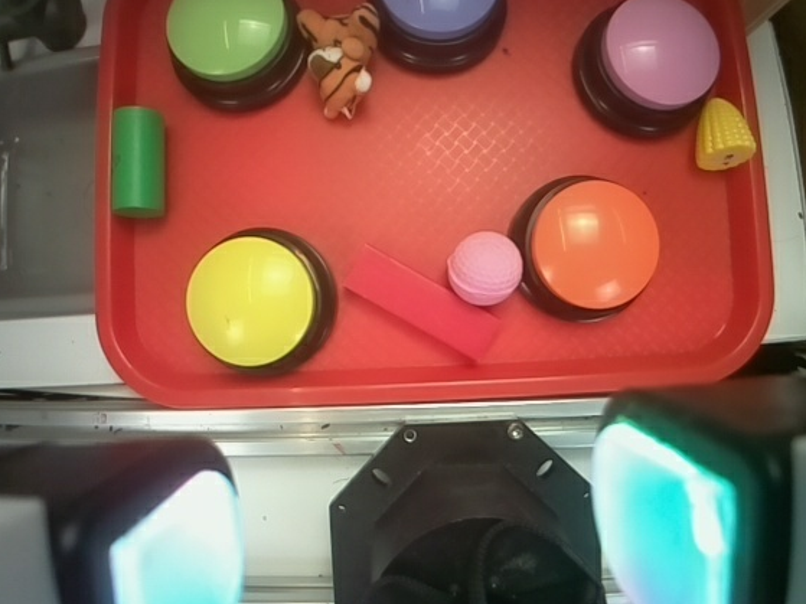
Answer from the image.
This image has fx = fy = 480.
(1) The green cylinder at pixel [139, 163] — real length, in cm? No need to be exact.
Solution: About 6cm
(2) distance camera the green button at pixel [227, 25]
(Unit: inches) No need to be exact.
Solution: About 10in
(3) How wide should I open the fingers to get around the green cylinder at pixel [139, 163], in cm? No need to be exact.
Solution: About 3cm
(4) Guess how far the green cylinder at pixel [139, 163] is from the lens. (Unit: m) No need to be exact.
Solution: About 0.26m
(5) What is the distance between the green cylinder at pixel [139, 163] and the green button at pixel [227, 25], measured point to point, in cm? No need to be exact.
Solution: About 9cm
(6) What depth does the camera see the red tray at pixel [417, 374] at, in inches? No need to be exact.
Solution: About 11in
